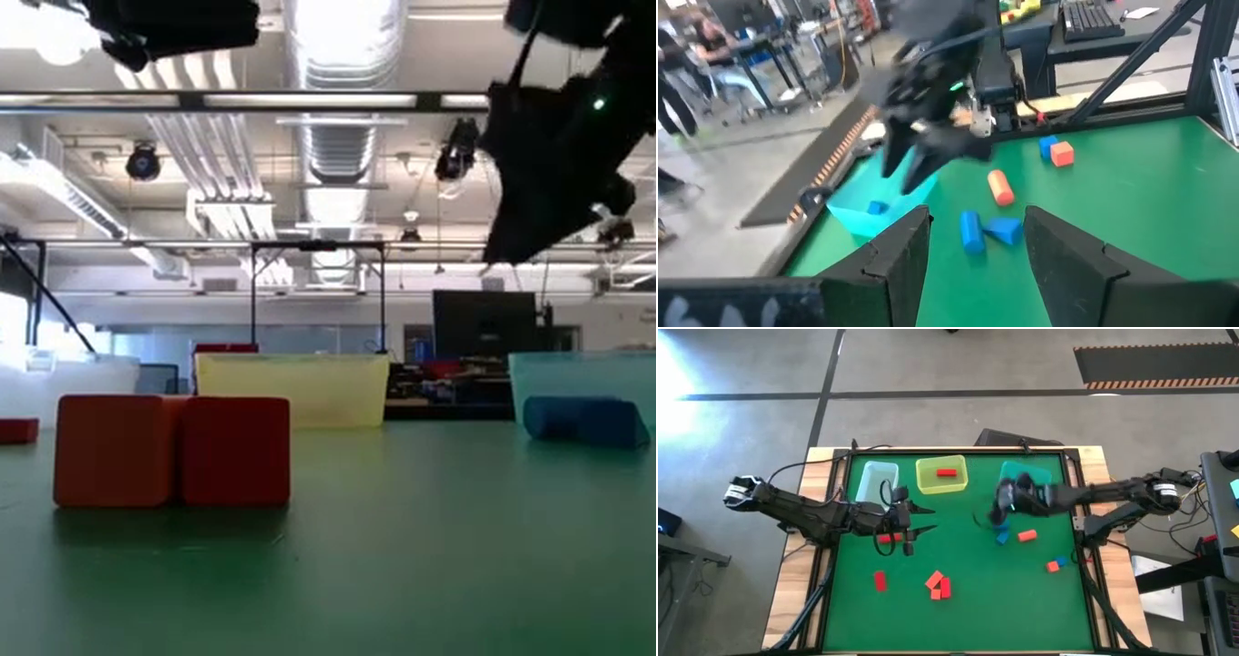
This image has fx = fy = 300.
How much more forward travel do the fingers need to be level with the teal bin near (854, 218) (millimeters)? Leave out the unit.
309
Shift needed to aim at the teal bin near (854, 218), excluding any forward motion (millimeters)? Leave out the unit. Positive means left and up.
[163, -179]
